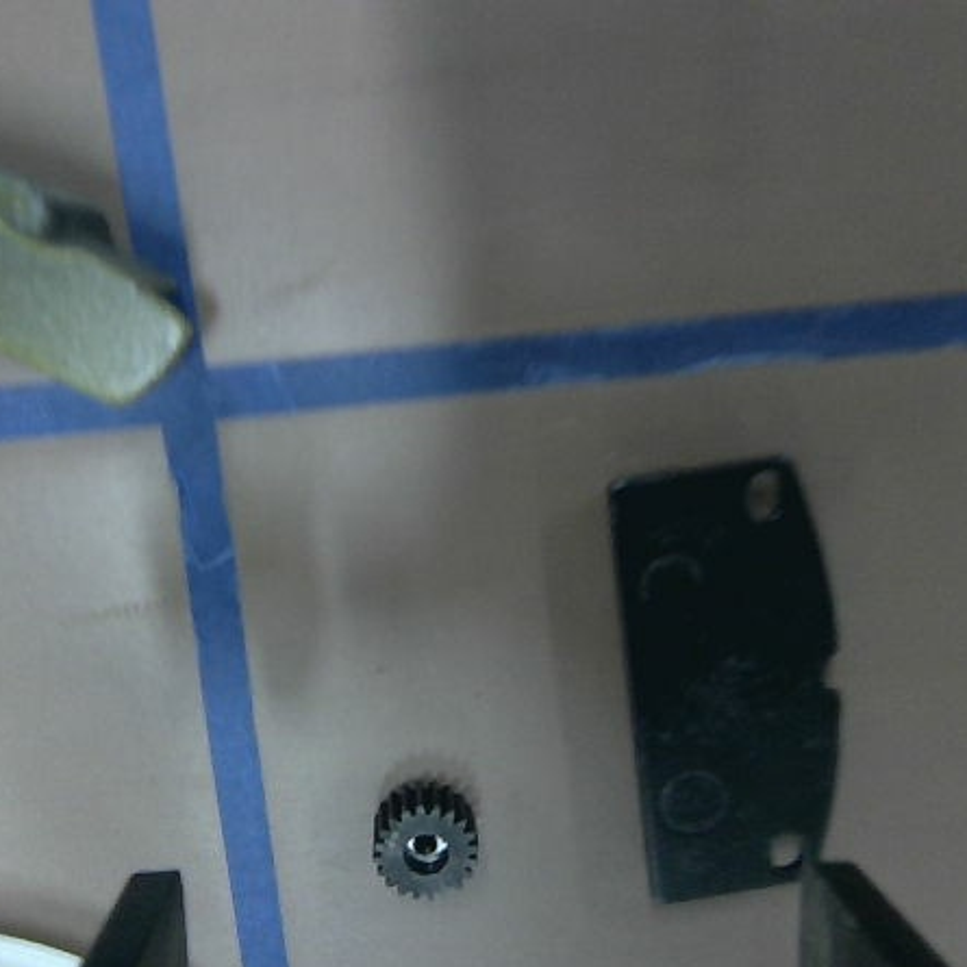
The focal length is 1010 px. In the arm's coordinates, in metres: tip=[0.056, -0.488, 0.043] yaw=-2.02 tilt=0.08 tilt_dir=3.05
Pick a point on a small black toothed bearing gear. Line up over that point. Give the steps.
Small black toothed bearing gear: at (424, 824)
Where the gripper would land: (463, 759)
Gap right in the image ≈ -0.008 m
Gap up in the image ≈ -0.011 m
Image right, in the arm's axes = (cos(yaw), sin(yaw)) = (cos(-2.02), sin(-2.02)) = (-0.434, -0.901)
Image up, in the arm's axes = (-sin(yaw), cos(yaw)) = (0.901, -0.434)
Move = gap right × image right + gap up × image up = -0.008 × (-0.434, -0.901) + (-0.011) × (0.901, -0.434) = (-0.006, 0.012) m
New position = tip + move = (0.056, -0.488) + (-0.006, 0.012) = (0.050, -0.476) m
Length of the move = √((-0.006)² + 0.012²) = 0.013 m
Lined up to begin with (within 0.02 m)? 0.013 < 0.02, so yes
